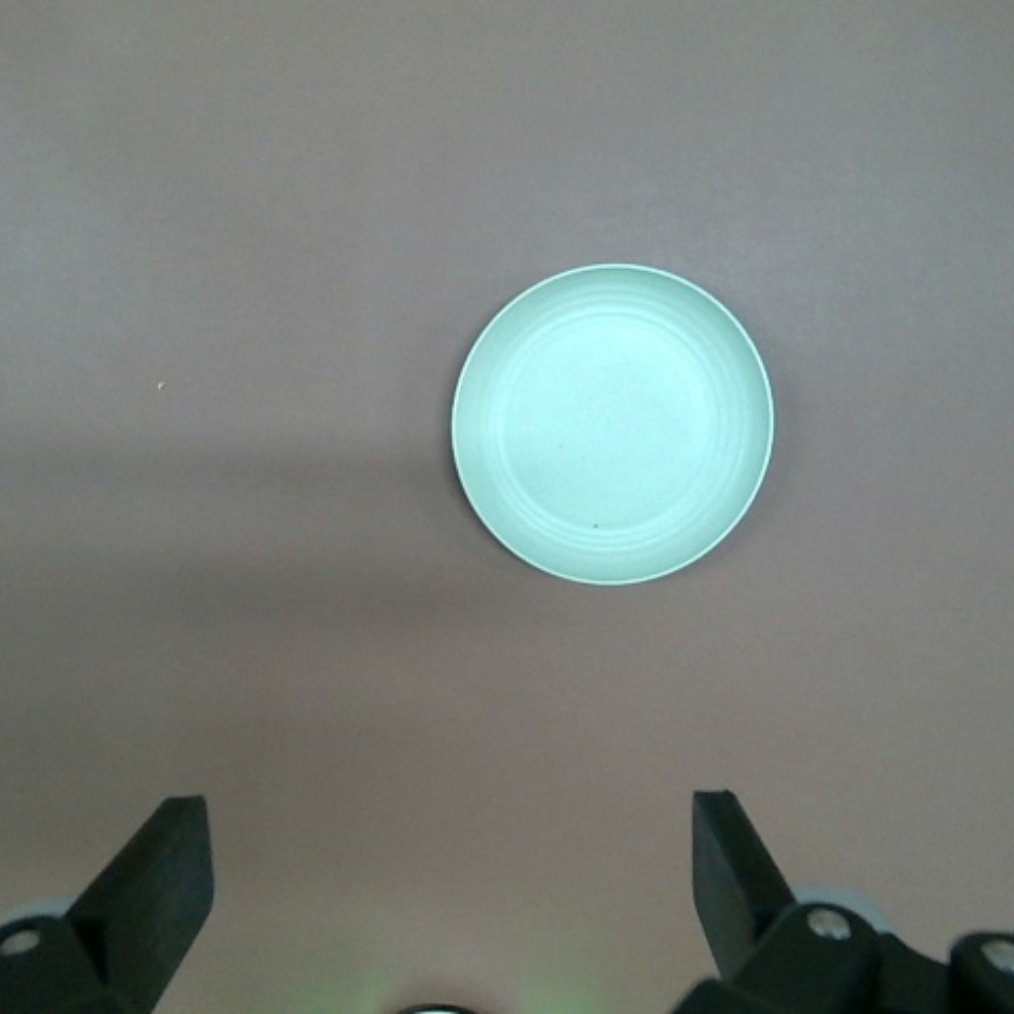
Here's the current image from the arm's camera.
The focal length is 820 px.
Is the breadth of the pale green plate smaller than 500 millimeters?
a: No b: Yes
b
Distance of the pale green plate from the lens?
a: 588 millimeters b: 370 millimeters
a
